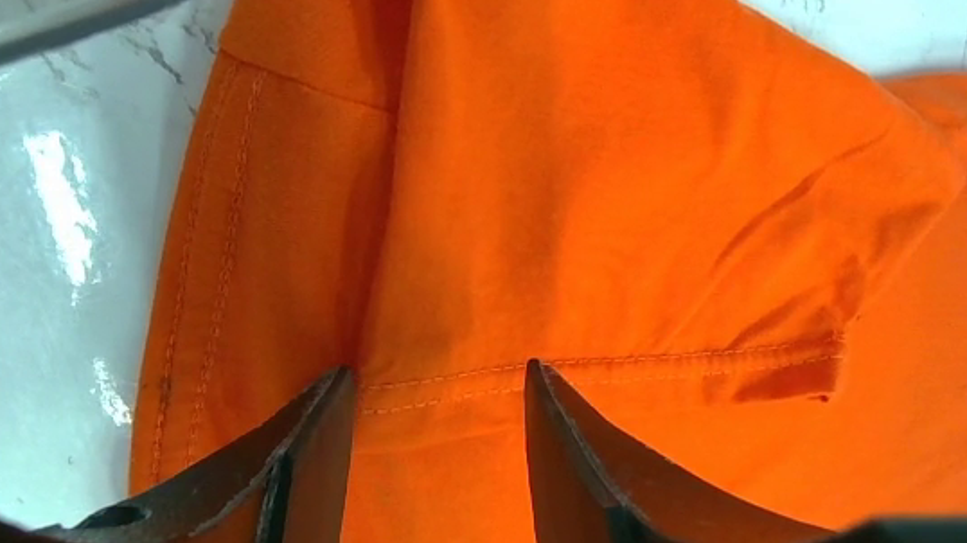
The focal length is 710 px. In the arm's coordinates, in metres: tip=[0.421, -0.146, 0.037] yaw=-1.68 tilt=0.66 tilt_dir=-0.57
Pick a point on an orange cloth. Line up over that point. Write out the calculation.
Orange cloth: pixel (495, 137)
Spot straight below the gripper: (413, 354)
Gap right in the picture ≈ 0.020 m
Gap up in the picture ≈ 0.048 m
Picture right, in the arm's axes = (cos(yaw), sin(yaw)) = (cos(-1.68), sin(-1.68)) = (-0.109, -0.994)
Picture up, in the arm's axes = (-sin(yaw), cos(yaw)) = (0.994, -0.109)
Move = gap right × picture right + gap up × picture up = 0.020 × (-0.109, -0.994) + 0.048 × (0.994, -0.109) = (0.046, -0.025) m
Target = tip + move = (0.421, -0.146) + (0.046, -0.025) = (0.467, -0.171) m
Length of the move = √(0.046² + (-0.025)²) = 0.052 m
Lined up to begin with (within 0.02 m)? 0.052 ≥ 0.02, so no
